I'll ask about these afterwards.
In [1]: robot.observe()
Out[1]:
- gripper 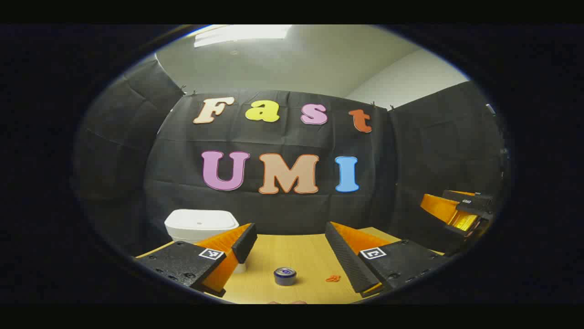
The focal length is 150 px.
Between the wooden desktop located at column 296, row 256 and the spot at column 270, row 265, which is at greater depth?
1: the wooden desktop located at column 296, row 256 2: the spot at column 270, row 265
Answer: 1
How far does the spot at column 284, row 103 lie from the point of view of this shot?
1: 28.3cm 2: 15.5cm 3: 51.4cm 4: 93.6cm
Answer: 4
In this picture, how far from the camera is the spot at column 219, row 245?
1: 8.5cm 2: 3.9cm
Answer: 1
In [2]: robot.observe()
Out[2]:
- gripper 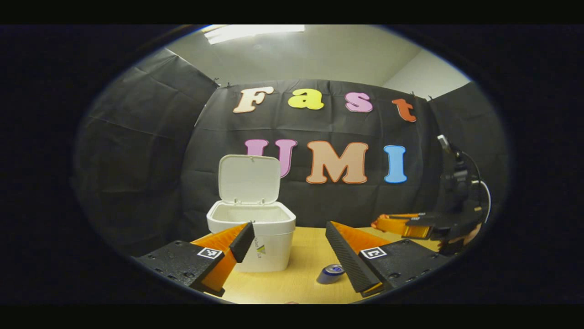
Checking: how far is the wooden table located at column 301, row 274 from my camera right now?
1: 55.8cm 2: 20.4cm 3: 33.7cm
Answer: 3
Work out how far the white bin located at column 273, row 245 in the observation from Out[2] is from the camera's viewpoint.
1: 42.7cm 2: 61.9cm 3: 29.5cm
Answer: 3
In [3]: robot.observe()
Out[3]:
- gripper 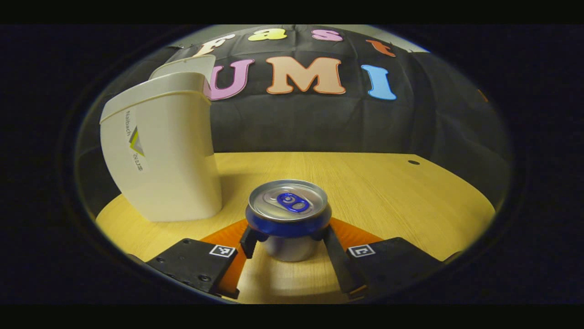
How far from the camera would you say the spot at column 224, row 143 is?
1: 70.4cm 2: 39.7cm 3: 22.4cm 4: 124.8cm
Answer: 1
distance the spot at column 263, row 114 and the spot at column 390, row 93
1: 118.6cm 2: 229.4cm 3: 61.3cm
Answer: 3
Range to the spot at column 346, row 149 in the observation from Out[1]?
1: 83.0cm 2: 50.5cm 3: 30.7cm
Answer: 1
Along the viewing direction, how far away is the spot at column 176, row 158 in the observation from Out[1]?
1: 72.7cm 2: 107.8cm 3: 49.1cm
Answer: 1
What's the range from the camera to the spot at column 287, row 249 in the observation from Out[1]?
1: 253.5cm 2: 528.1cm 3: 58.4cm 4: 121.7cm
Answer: 3
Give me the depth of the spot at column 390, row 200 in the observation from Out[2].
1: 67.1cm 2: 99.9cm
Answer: 1
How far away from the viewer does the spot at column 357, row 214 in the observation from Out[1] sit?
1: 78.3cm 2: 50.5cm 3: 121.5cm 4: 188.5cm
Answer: 1
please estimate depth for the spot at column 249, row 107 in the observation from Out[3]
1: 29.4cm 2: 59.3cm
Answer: 2
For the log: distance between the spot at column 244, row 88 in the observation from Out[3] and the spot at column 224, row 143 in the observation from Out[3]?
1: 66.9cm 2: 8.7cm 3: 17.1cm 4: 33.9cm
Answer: 4
